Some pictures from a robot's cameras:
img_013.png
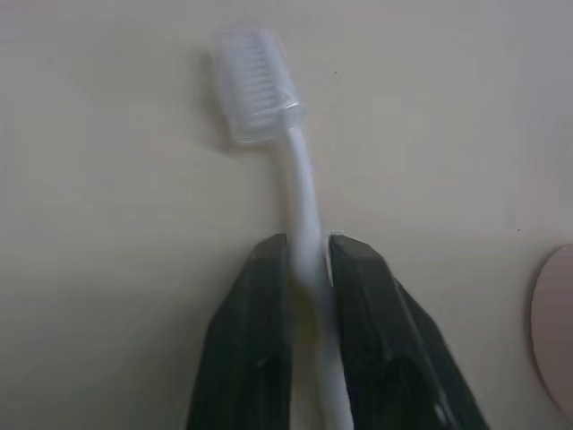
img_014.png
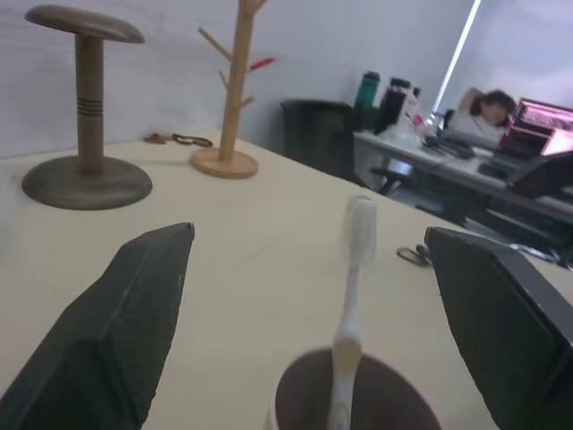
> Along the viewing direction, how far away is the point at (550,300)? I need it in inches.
2.5
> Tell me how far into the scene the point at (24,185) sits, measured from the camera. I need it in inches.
16.8
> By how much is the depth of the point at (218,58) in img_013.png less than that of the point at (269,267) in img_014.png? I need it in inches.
11.6
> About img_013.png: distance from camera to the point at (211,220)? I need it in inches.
3.9
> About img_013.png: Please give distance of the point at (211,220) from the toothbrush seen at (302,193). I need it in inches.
1.1
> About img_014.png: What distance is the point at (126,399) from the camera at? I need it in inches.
2.5
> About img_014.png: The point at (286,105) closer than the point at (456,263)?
Nope
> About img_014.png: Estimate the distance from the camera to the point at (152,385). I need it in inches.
2.8
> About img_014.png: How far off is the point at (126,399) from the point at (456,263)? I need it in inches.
3.0
